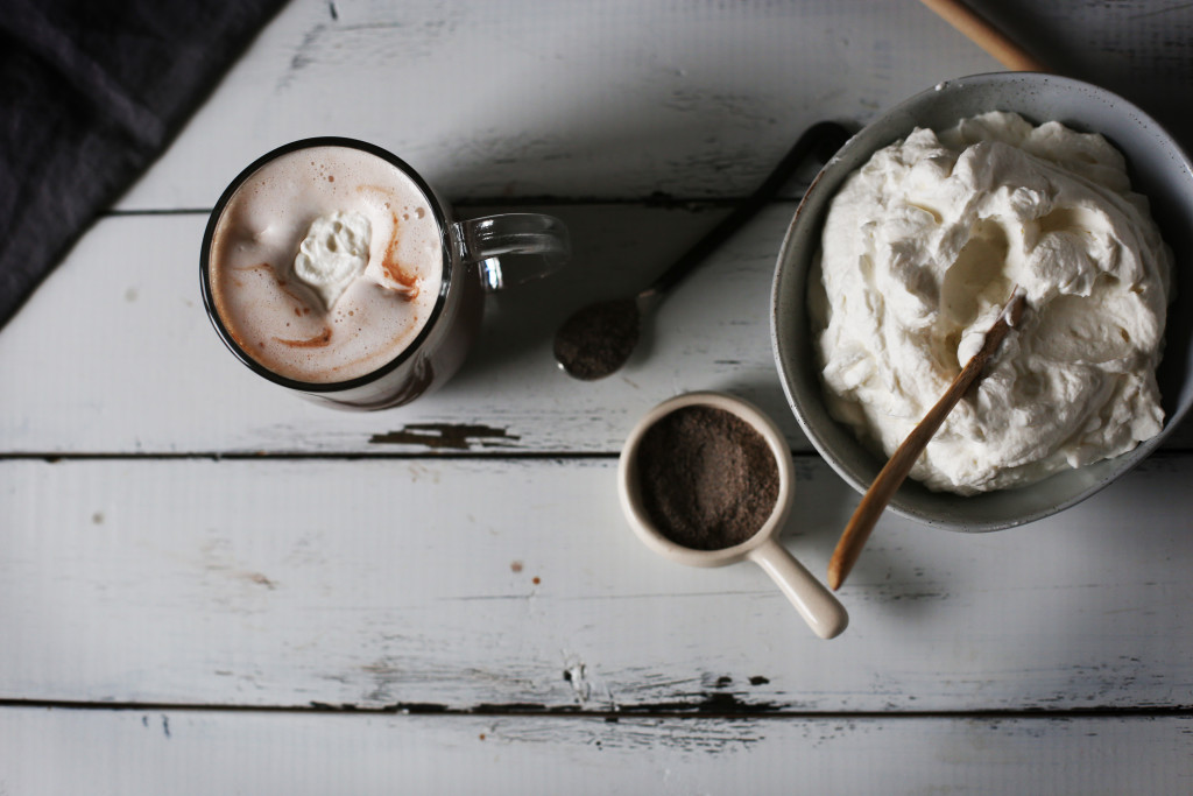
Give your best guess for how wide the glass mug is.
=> Around 8.9 cm across.
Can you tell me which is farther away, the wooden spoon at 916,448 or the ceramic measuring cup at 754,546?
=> The ceramic measuring cup is the more distant one.
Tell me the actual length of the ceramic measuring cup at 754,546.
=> close to 10.4 cm
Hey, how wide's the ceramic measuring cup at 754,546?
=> roughly 5.3 cm
